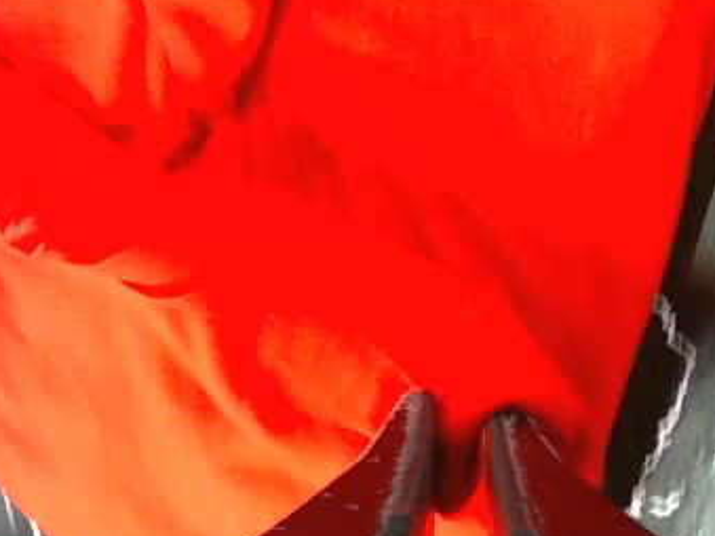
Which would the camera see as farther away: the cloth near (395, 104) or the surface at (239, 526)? the surface at (239, 526)
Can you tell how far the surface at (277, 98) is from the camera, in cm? 20.5 centimeters
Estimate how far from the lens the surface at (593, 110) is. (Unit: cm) 16.0 centimeters
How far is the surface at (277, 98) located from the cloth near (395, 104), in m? 0.034 meters
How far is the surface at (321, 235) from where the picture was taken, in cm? 19.6 centimeters
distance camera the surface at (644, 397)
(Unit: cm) 17.3 centimeters
